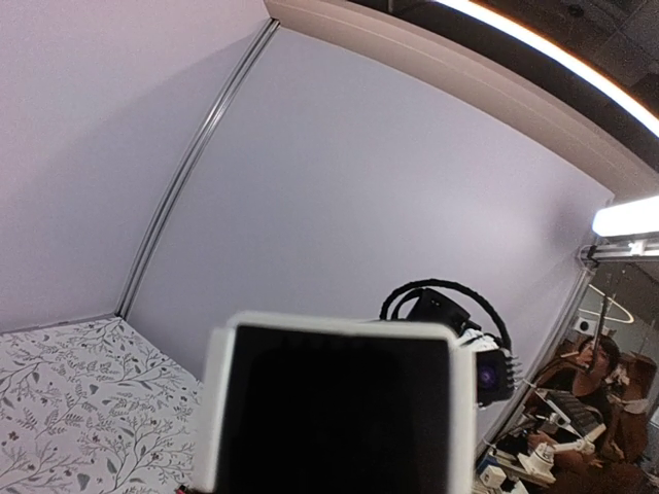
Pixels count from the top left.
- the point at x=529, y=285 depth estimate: 74.5 cm.
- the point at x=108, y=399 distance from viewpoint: 53.1 cm.
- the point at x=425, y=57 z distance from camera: 189.3 cm.
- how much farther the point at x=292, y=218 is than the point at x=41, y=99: 43.4 cm.
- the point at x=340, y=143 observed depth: 82.7 cm.
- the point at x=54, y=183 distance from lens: 50.4 cm.
